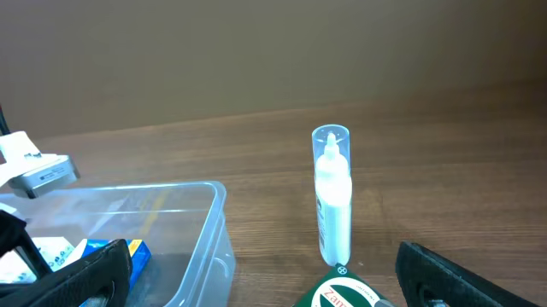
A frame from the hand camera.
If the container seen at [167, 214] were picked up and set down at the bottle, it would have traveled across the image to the right.
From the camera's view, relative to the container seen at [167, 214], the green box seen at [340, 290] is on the right.
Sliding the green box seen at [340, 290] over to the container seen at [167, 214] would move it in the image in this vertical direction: up.
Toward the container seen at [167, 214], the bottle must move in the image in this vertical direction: down.
